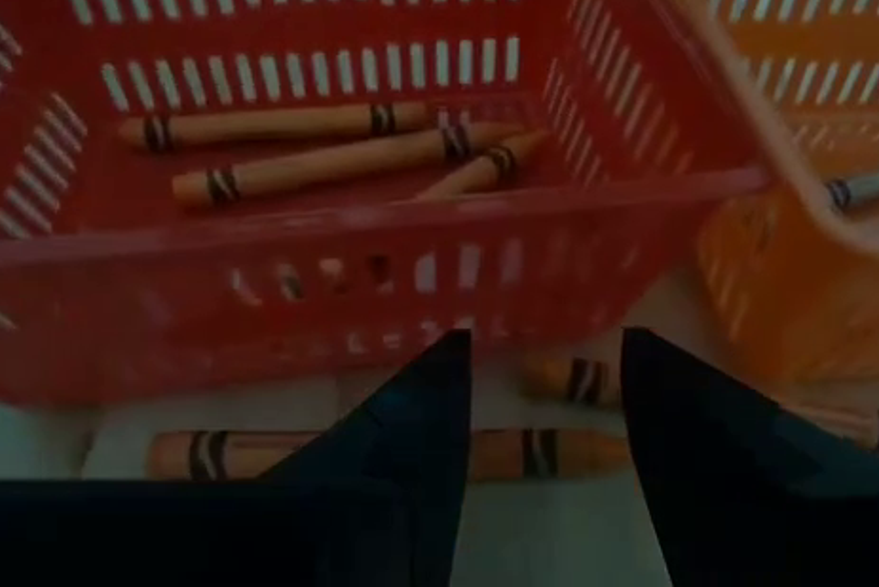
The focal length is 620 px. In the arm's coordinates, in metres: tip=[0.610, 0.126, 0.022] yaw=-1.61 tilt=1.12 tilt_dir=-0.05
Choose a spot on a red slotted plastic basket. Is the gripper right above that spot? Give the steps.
Red slotted plastic basket: pixel (255, 314)
Going straight down, the gripper lands at: (548, 351)
Offset right in the image ≈ -0.049 m
Offset up in the image ≈ 0.000 m
Image right, in the arm's axes = (cos(yaw), sin(yaw)) = (cos(-1.61), sin(-1.61)) = (-0.039, -0.999)
Image up, in the arm's axes = (-sin(yaw), cos(yaw)) = (0.999, -0.039)
Move = offset right × image right + offset up × image up = -0.049 × (-0.039, -0.999) + 0.000 × (0.999, -0.039) = (0.002, 0.049) m
Target = tip + move = (0.610, 0.126) + (0.002, 0.049) = (0.612, 0.175) m
Distance to move = √(0.002² + 0.049²) = 0.049 m
Lined up (within 0.02 m)? 0.049 ≥ 0.02, so no
